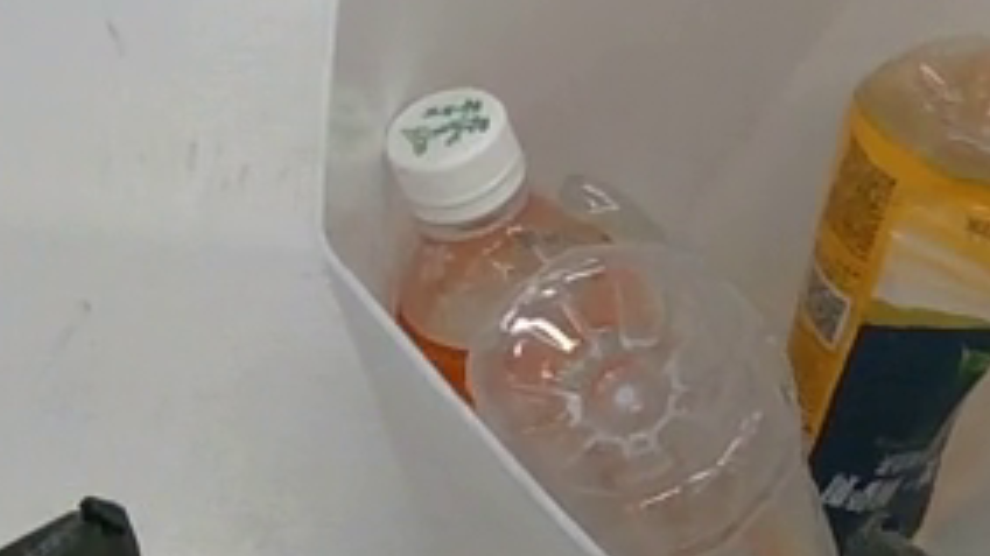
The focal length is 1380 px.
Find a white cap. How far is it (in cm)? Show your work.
Location: (453, 152)
Edge pixels: (428, 95), (482, 217)
Apparent span = √((482 - 428)² + (217 - 95)²) = 133 px
Actual span ≈ 2.9 cm
Depth = focal length · actual span / apparent span = 1380 · 2.9 / 133 = 30.1 cm
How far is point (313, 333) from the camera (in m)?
0.511
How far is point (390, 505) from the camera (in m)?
0.495
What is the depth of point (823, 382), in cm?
38.0
